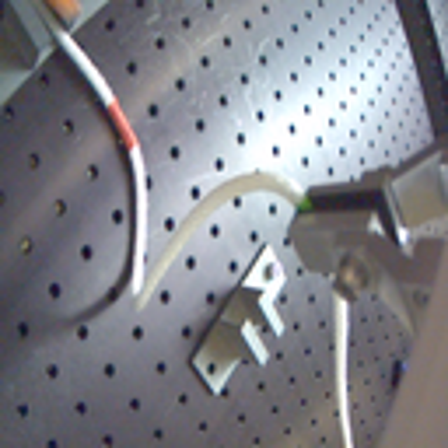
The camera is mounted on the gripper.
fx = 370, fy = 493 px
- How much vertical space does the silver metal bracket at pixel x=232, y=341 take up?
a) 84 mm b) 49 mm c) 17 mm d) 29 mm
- d) 29 mm
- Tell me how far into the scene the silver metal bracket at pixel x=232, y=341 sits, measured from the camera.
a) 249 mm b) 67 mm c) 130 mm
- a) 249 mm
